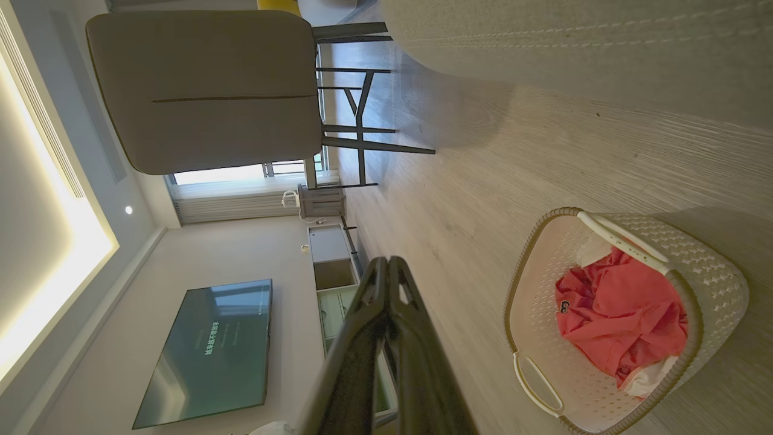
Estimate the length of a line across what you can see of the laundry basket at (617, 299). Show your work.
True size ≈ 31.3 cm
Edges: (536, 403), (673, 228)
Size in pixels = √((673 − 536)² + (403 − 228)²) = 222 px
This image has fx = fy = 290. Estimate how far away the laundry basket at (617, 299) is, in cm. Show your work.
Distance from the camera = focal length × true size ÷ size in pixels = 290 × 31.3 ÷ 222 = 40.9 cm
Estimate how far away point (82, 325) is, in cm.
223.8
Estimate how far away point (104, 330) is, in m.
2.196
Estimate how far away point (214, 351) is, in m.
1.914
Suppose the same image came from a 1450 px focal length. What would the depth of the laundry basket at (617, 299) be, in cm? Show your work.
Distance from the camera = focal length × true size ÷ size in pixels = 1450 × 31.3 ÷ 222 = 204.4 cm
